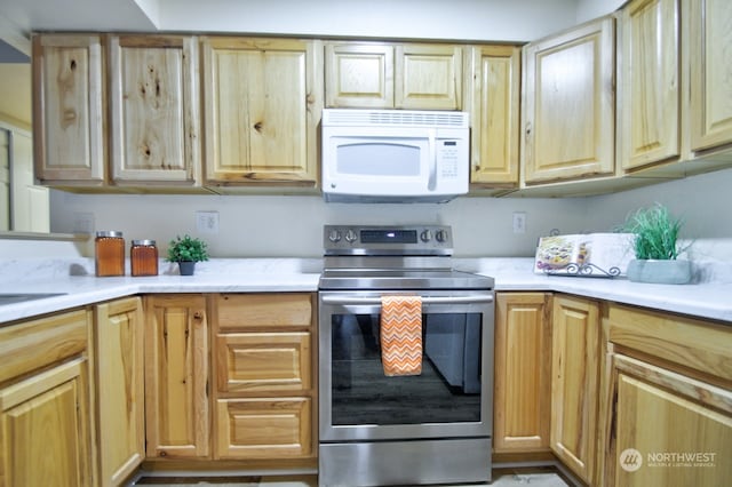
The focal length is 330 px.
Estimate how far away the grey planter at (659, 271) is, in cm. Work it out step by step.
Endpoints: (626, 271), (692, 271)
Physical size ≈ 25.7 cm
Size in the image = 692 - 626 = 66 px
Distance = focal length * physical size / size in the image = 330 * 25.7 / 66 = 128.5 cm
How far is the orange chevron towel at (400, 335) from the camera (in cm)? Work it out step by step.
Endpoints: (400, 295), (400, 376)
Physical size ≈ 31.9 cm
Size in the image = 376 - 295 = 81 px
Distance = focal length * physical size / size in the image = 330 * 31.9 / 81 = 130.0 cm
